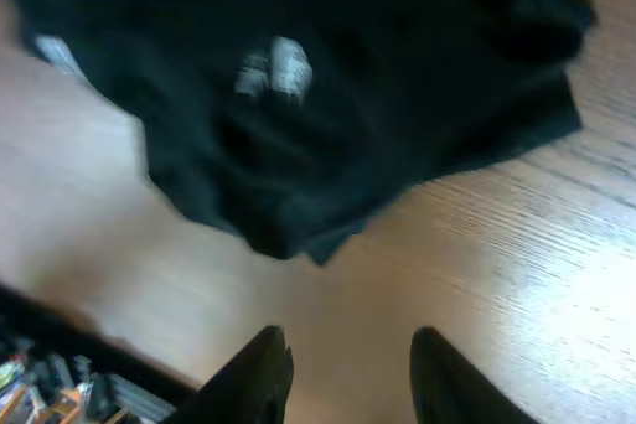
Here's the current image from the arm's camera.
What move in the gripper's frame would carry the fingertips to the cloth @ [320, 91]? 1.1 cm to the left, 4.5 cm up and 8.3 cm forward.
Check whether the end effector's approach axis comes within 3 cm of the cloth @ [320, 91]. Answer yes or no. No.
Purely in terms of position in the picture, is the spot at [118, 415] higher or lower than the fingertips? Lower.
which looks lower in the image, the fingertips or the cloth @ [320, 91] The fingertips.
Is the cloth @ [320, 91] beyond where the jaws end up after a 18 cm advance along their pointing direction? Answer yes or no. No.
